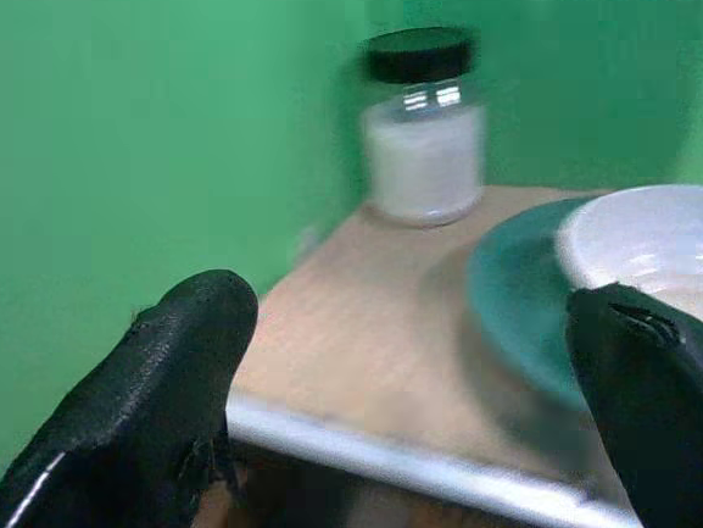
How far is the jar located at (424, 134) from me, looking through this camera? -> 38.9 centimetres
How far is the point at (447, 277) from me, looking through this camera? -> 36.5 centimetres
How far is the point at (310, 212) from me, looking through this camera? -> 40.4 centimetres
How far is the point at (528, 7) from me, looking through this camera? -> 38.9 centimetres
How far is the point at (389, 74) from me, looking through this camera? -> 36.8 centimetres
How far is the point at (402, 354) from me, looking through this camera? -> 30.9 centimetres
